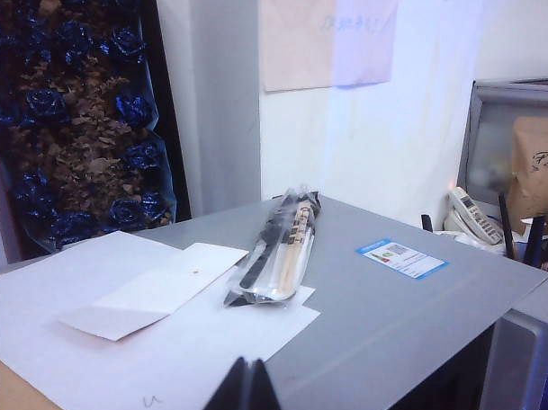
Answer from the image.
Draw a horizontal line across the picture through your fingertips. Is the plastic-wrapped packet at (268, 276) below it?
no
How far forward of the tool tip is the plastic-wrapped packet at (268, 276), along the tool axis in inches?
6.6 inches
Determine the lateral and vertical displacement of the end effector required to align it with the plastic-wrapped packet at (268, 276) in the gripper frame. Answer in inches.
0.3 inches to the left and 4.4 inches down
